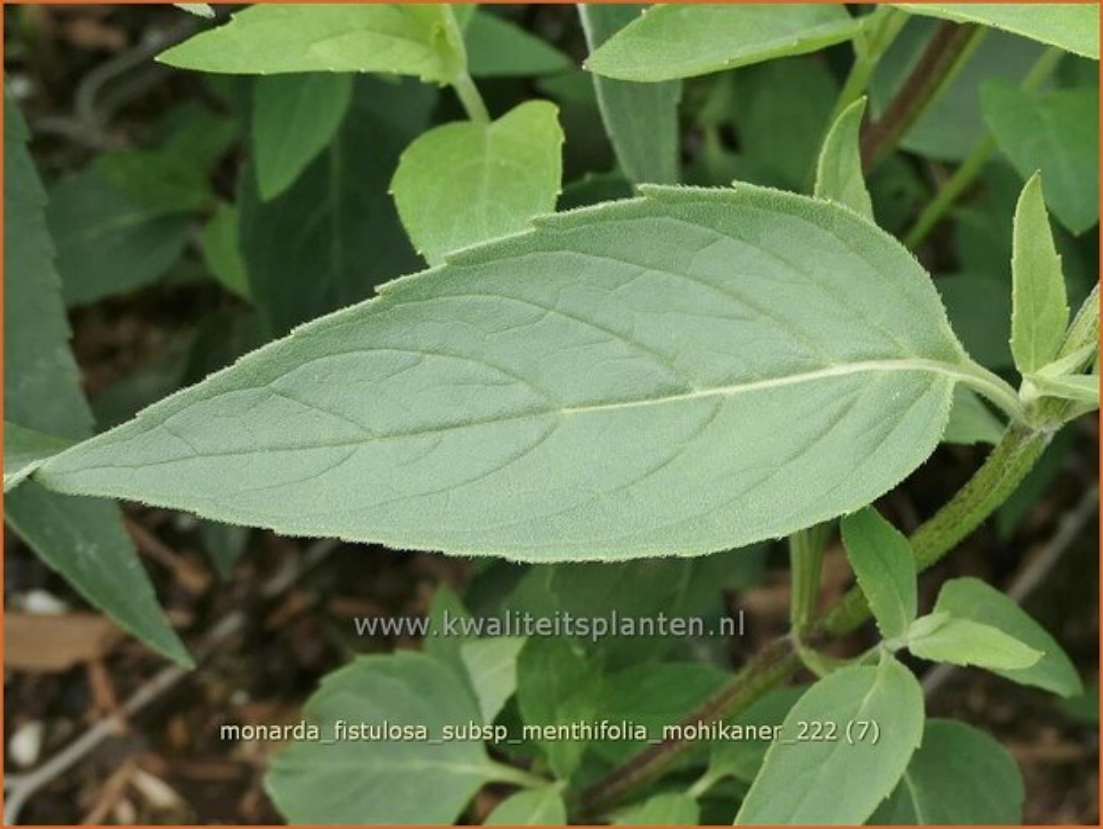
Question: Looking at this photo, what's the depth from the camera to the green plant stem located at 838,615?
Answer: 216 millimeters or so.

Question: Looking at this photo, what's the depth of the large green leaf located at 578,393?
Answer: 182 millimeters or so.

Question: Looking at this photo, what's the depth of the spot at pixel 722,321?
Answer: 184 millimeters or so.

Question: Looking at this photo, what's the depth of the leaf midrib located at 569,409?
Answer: 182 millimeters or so.

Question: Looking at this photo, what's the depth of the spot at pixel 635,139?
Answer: 225 millimeters or so.

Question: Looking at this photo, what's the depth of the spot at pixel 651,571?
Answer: 254 millimeters or so.

